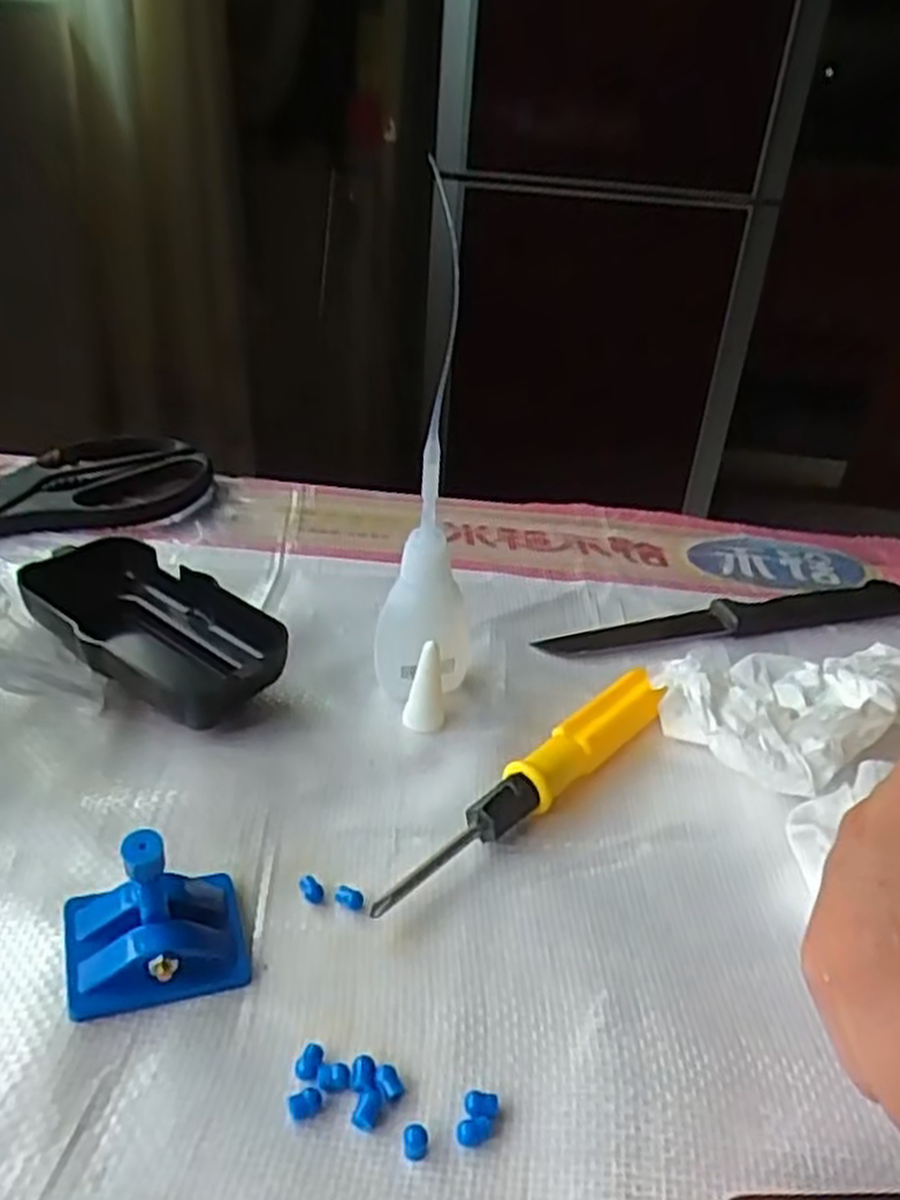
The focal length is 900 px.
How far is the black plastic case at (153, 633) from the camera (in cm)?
34.0
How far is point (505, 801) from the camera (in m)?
0.284
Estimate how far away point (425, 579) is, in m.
0.278
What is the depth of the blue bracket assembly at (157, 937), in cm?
22.9
